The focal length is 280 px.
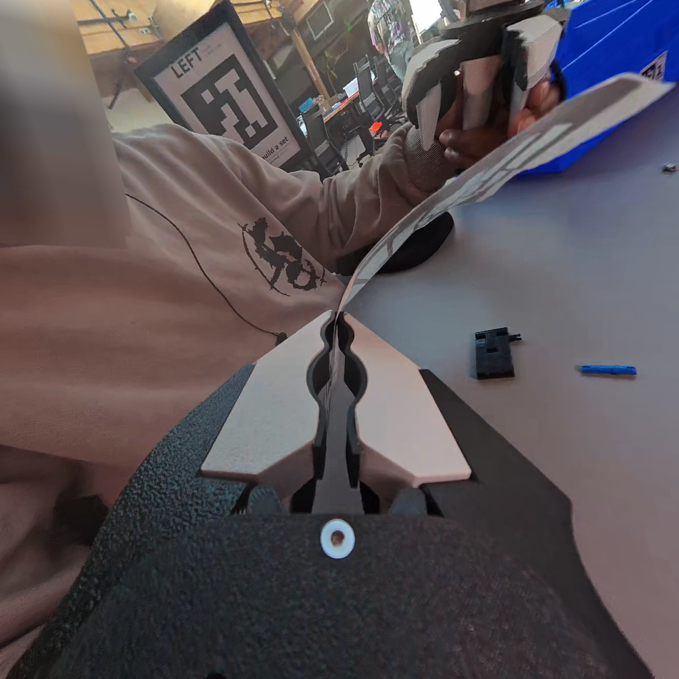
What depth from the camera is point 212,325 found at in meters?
0.281

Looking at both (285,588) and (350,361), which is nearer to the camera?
(285,588)

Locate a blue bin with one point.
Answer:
[606,55]

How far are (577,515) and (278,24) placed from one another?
7335 mm

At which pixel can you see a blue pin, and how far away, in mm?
(608,370), 171 mm

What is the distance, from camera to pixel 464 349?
0.797ft

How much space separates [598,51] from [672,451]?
0.376 m

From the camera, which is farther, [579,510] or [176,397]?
[176,397]

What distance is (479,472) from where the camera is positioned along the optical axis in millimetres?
64

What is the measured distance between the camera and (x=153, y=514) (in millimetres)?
56

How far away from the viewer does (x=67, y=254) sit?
21.9 centimetres

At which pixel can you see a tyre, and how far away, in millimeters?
[415, 246], 376 millimeters

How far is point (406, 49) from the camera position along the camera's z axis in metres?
3.222

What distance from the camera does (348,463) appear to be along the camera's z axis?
223 mm

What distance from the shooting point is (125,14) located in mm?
4203

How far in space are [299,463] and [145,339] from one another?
0.233 m

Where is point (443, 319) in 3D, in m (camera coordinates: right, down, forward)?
(0.103, -0.020, 0.282)

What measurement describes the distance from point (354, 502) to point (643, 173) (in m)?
0.397

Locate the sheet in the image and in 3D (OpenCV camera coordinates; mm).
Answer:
[459,184], at (42, -54, 99)

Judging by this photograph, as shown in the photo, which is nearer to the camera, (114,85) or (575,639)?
(575,639)

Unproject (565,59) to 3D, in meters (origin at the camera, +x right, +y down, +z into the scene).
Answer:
(0.374, -0.463, 0.471)
